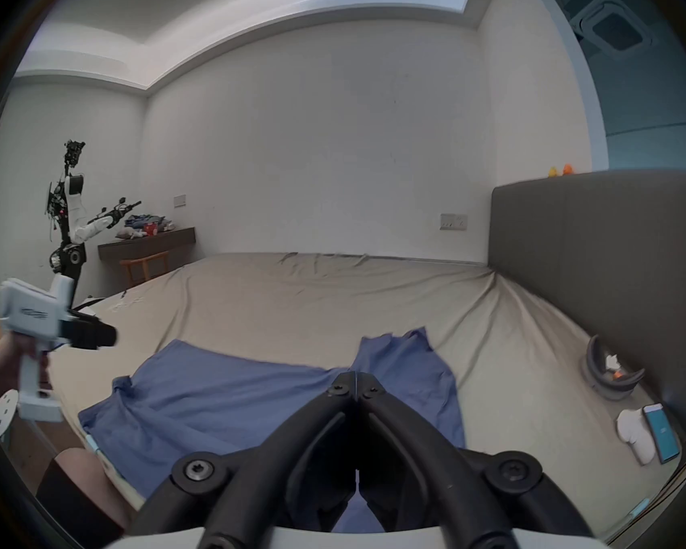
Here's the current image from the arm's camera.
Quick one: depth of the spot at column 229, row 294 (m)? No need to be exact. 0.83 m.
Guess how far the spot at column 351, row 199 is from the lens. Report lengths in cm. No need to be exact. 138 cm.
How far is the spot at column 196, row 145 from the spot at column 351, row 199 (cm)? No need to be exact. 145 cm.
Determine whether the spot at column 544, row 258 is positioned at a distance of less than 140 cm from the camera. Yes.
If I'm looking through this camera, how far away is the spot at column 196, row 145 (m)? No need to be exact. 1.49 m.
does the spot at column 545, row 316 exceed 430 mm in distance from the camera Yes.
